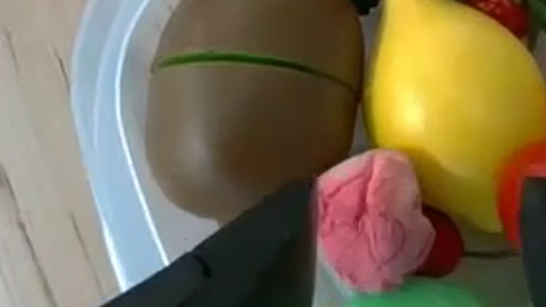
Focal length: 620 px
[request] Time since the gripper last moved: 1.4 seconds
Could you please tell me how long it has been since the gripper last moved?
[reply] It has been 1.4 seconds since the gripper last moved.
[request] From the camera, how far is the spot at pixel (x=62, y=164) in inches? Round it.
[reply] 7in
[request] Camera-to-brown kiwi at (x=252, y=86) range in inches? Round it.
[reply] 5in
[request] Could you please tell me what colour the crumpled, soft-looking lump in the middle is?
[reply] The crumpled lump is pink.
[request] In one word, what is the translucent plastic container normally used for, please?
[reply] Storage
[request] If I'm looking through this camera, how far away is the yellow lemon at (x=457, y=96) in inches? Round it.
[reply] 5in
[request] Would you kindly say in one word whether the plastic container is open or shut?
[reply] Open
